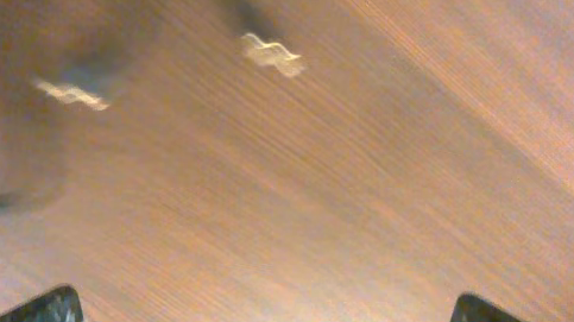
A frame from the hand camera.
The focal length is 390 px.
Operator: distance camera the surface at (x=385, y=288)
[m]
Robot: It's roughly 0.274 m from the lens.
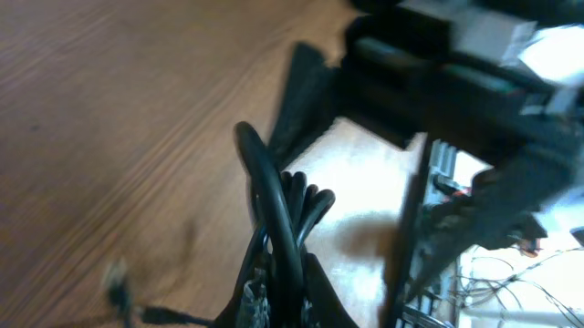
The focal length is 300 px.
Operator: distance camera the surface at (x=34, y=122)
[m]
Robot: It's roughly 0.286 m from the lens.
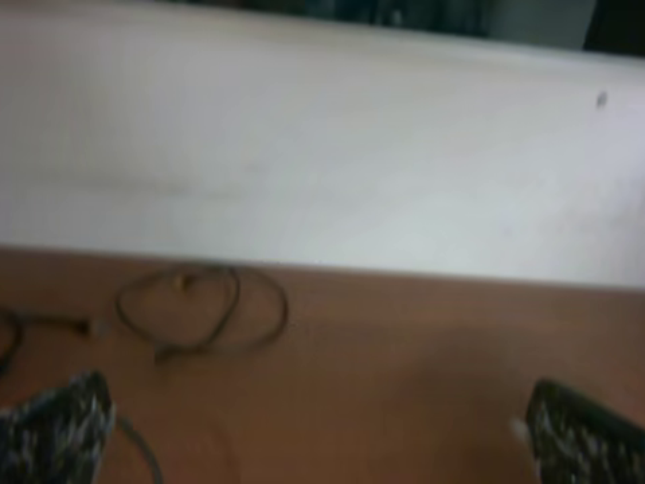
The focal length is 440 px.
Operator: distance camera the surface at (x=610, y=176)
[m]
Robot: It's roughly 0.727 m from the lens.
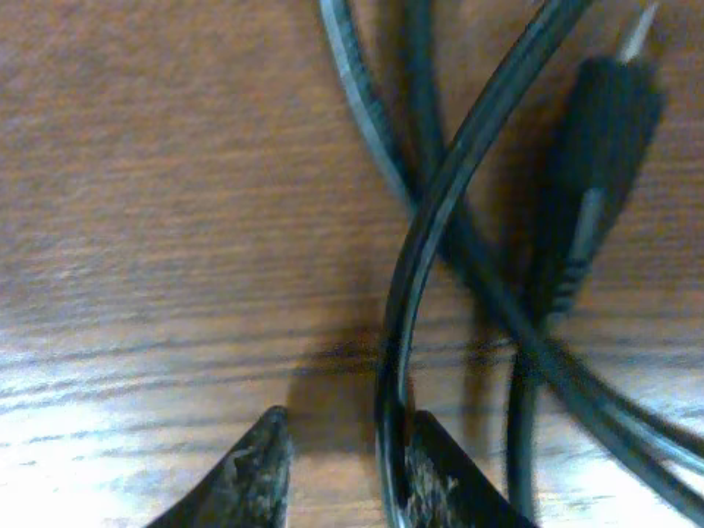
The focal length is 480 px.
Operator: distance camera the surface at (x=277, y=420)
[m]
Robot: It's roughly 0.085 m from the lens.
